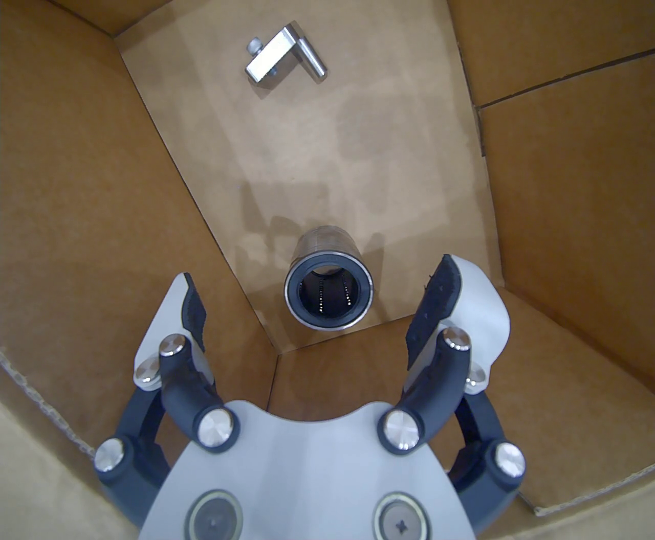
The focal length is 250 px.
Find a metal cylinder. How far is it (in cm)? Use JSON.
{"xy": [328, 286], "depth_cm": 17.6}
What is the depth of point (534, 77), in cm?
11.0
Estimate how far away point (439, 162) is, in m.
0.176
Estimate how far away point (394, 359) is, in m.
0.184
